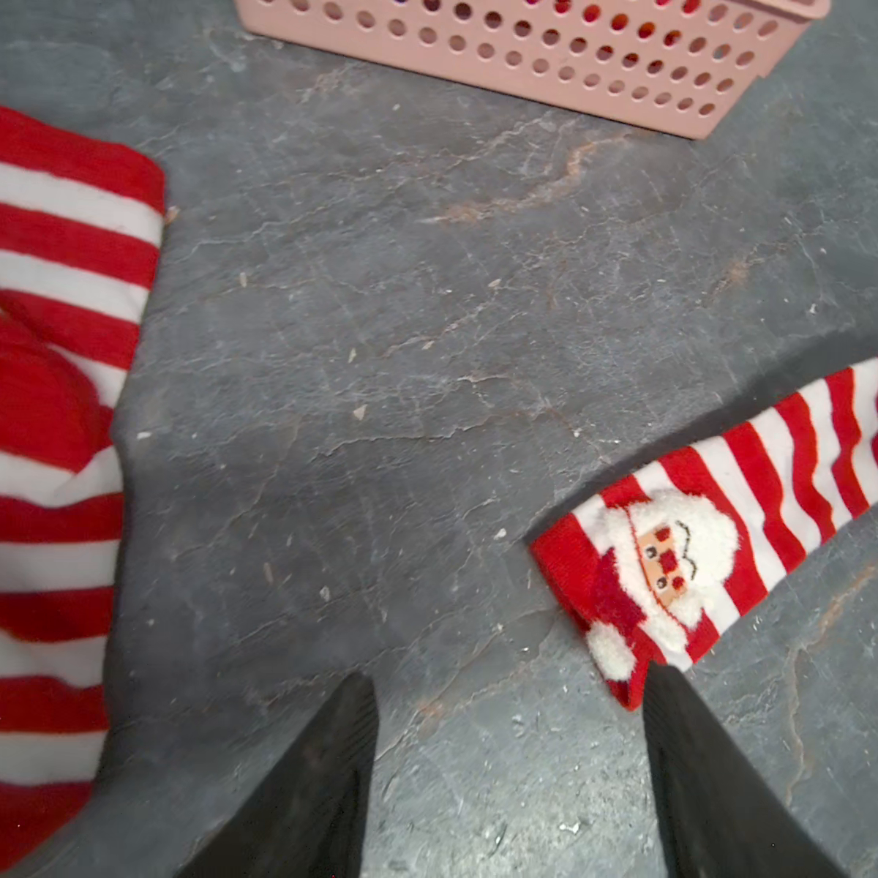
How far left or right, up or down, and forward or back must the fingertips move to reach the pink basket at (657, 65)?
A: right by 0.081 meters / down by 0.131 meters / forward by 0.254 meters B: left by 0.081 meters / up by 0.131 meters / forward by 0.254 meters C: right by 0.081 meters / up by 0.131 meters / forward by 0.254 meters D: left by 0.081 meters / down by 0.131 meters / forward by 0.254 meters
C
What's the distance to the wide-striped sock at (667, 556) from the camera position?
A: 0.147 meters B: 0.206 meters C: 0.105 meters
B
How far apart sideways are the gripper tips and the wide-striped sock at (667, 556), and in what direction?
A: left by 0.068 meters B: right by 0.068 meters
B
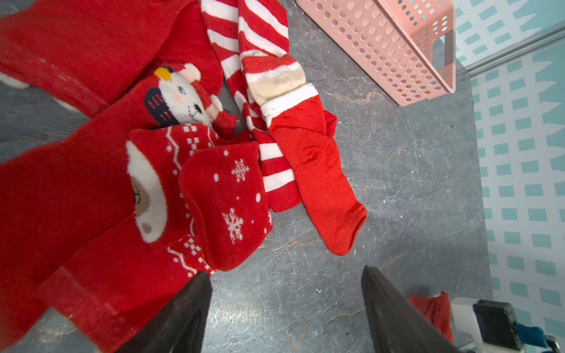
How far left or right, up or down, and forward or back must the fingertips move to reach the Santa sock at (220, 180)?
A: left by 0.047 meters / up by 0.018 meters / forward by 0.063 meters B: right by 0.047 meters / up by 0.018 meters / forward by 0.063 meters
A
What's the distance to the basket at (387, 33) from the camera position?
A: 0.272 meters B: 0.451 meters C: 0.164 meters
A
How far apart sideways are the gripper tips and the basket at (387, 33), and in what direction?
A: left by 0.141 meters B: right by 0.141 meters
B
